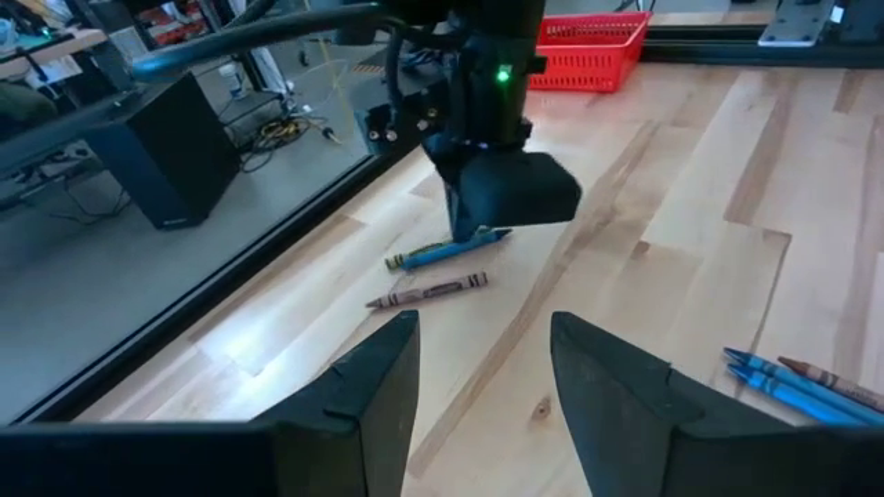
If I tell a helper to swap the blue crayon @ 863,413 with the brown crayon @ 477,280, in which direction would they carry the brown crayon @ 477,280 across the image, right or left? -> right
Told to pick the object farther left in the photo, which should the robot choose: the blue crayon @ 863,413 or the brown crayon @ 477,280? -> the brown crayon
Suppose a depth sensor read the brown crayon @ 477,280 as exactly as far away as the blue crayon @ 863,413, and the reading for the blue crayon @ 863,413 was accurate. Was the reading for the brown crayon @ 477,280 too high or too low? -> too low
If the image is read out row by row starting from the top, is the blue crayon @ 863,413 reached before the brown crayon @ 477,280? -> no
